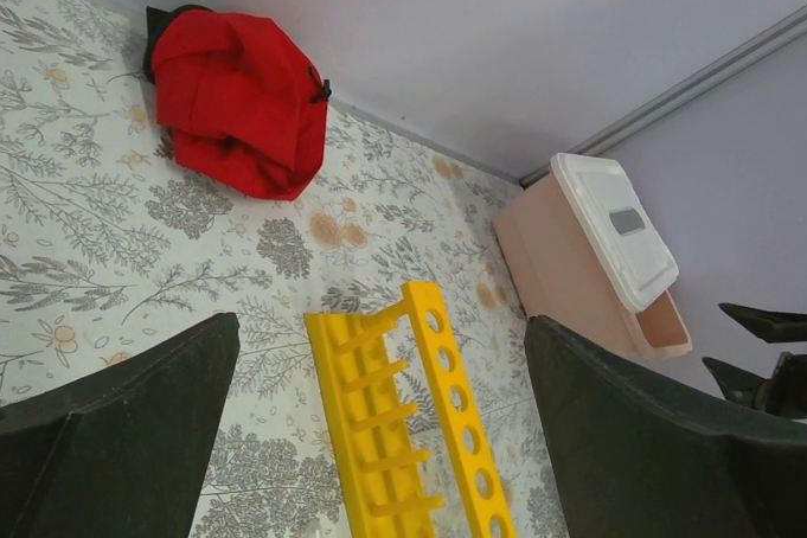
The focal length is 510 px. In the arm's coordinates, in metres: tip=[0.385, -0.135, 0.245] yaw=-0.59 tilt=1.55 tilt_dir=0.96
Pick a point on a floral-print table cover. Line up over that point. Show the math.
Floral-print table cover: at (71, 248)
Spot straight below the gripper: (100, 479)
Error right in the picture ≈ -0.063 m
Error up in the picture ≈ 0.131 m
Picture right, in the arm's axes = (cos(yaw), sin(yaw)) = (cos(-0.59), sin(-0.59)) = (0.831, -0.556)
Picture up, in the arm's axes = (-sin(yaw), cos(yaw)) = (0.556, 0.831)
Move = error right * picture right + error up * picture up = -0.063 * (0.831, -0.556) + 0.131 * (0.556, 0.831) = (0.020, 0.144) m
Target = tip + move = (0.385, -0.135) + (0.020, 0.144) = (0.405, 0.009) m
Length of the move = sqrt(0.020^2 + 0.144^2) = 0.145 m
Already lined up (within 0.02 m)? 0.145 >= 0.02, so no
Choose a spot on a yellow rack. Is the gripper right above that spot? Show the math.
Yellow rack: at (389, 505)
Spot straight below the gripper: (100, 479)
Error right in the picture ≈ 0.195 m
Error up in the picture ≈ 0.011 m, after correcting for the viewing angle (in raw pixels, the point is below the landing spot)
Picture right, in the arm's axes = (cos(yaw), sin(yaw)) = (cos(-0.59), sin(-0.59)) = (0.831, -0.556)
Picture up, in the arm's axes = (-sin(yaw), cos(yaw)) = (0.556, 0.831)
Move = error right * picture right + error up * picture up = 0.195 * (0.831, -0.556) + 0.011 * (0.556, 0.831) = (0.168, -0.099) m
Target = tip + move = (0.385, -0.135) + (0.168, -0.099) = (0.553, -0.234) m
Length of the move = sqrt(0.168^2 + (-0.099)^2) = 0.195 m
Lined up (within 0.02 m)? 0.195 >= 0.02, so no
